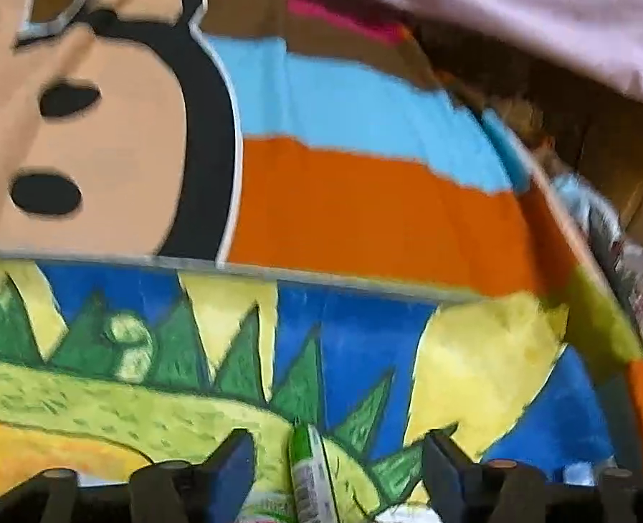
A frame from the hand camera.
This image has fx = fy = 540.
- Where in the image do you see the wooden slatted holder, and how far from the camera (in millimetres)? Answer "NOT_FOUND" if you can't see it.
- NOT_FOUND
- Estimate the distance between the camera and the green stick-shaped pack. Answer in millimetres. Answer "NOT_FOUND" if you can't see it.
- 206 mm
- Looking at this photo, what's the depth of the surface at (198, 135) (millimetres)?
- 326 mm
